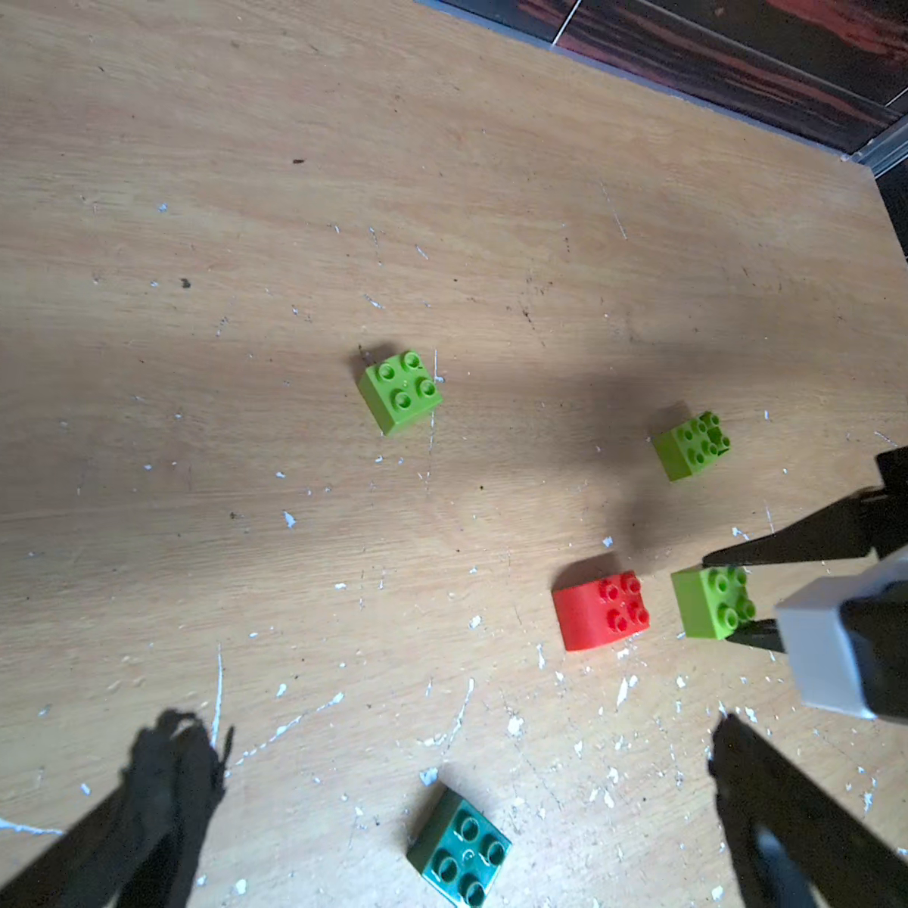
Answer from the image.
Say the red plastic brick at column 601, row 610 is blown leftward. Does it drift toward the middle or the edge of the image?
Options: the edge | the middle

the middle

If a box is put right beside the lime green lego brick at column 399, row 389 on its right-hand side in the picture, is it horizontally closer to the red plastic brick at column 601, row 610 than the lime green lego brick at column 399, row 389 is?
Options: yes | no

yes

